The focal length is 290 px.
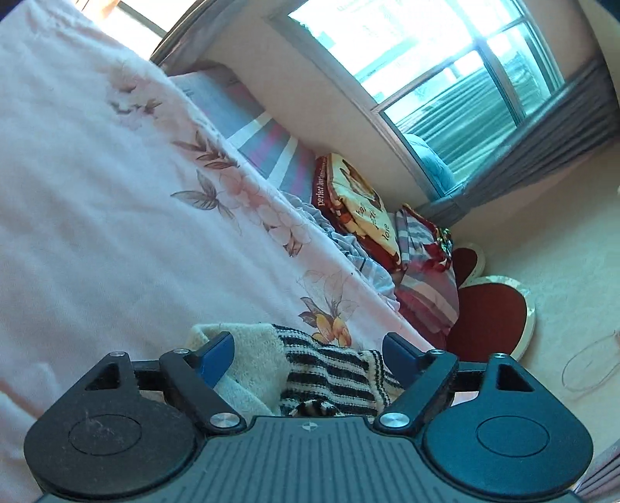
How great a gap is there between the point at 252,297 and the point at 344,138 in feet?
5.284

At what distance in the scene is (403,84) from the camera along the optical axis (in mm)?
1445

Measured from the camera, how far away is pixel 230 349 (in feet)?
0.431

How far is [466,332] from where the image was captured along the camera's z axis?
4.967 ft

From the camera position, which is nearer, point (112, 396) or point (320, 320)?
point (112, 396)

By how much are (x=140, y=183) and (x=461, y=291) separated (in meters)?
1.922

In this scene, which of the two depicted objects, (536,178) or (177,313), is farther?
(536,178)

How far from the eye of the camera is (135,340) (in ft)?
0.362

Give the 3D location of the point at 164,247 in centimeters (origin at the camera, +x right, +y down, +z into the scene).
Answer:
(-8.4, -1.2, 15.2)

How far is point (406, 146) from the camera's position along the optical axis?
1651 mm

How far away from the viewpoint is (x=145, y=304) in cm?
12.5

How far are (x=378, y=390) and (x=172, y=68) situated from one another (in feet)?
5.565

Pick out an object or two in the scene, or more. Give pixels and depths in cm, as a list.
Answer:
- striped cushion (422,286): 129.5 cm
- pink floral bedsheet (97,212): 12.3 cm
- red headboard (488,313): 147.3 cm
- small cream sweater (258,350): 15.3 cm

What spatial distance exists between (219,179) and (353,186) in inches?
50.34

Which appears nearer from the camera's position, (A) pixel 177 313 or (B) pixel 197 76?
(A) pixel 177 313

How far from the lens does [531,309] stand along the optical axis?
49.46 inches

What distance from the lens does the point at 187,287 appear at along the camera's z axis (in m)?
0.152

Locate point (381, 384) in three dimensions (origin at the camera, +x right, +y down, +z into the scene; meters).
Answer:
(0.065, 0.106, 0.244)
